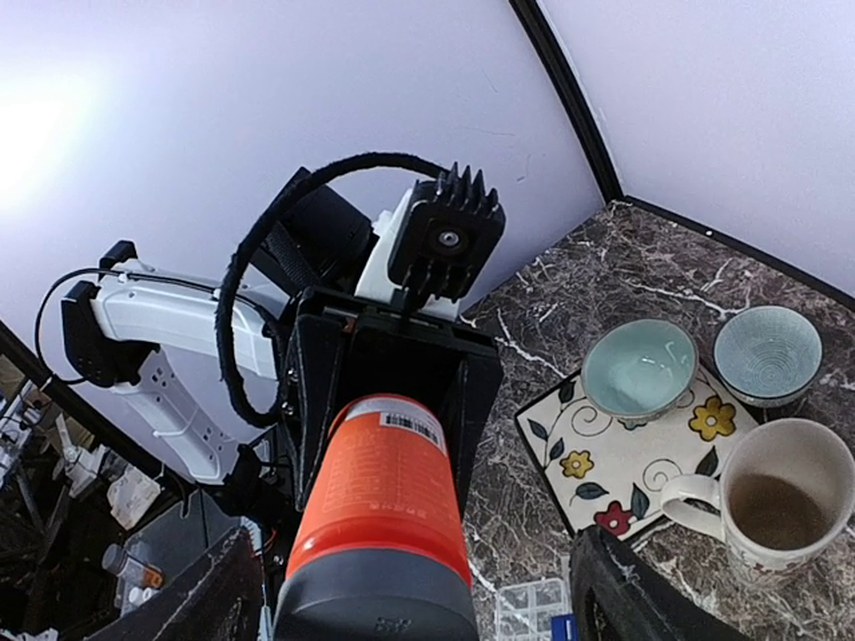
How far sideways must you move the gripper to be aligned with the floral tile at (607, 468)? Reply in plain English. The side offset from the fingertips to the floral tile at (607, 468) works out to 190 millimetres right.
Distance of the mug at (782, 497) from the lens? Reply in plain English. The camera's distance to the mug at (782, 497) comes out to 261 millimetres.
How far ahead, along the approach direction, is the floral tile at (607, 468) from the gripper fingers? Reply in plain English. Looking down the gripper's axis, the fingertips are behind the floral tile at (607, 468) by 250 millimetres.
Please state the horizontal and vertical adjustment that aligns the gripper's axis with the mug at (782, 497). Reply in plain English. To line the gripper up with the mug at (782, 497) in its own frame, it should move 288 millimetres right and 150 millimetres down.
